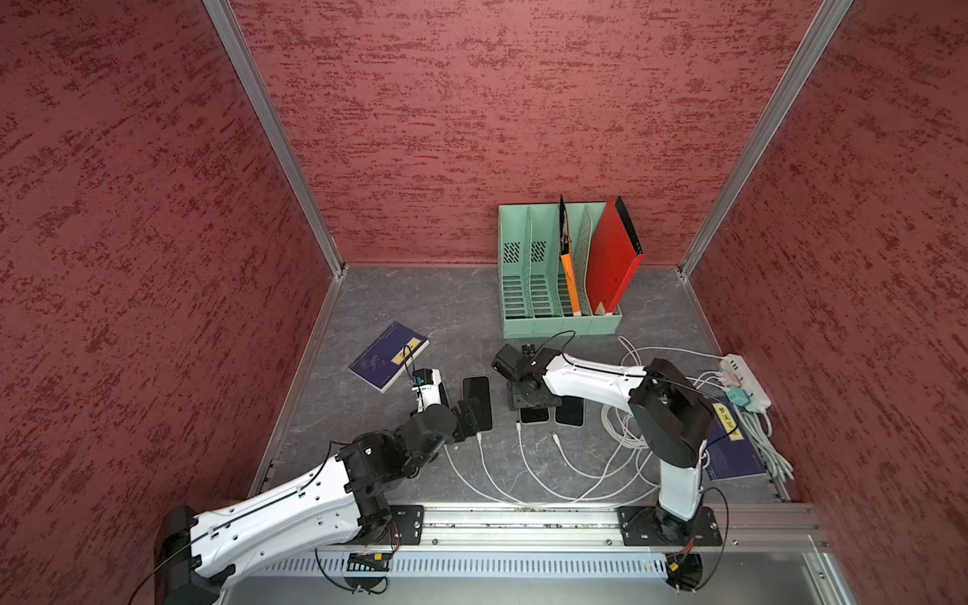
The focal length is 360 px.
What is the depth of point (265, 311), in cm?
88.6
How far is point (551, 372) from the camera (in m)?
0.64
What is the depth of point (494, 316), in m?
1.11
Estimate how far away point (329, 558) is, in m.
0.72
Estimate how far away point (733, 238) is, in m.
1.04
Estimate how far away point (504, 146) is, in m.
0.94
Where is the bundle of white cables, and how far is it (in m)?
(712, 384), 0.924 m
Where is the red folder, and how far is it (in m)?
(610, 253), 0.997 m
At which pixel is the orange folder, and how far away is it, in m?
(564, 230), 0.900 m
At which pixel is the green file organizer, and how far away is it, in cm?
(535, 296), 115.4 cm
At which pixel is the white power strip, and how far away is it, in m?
(759, 401), 0.900 m
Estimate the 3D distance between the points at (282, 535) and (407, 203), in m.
0.83
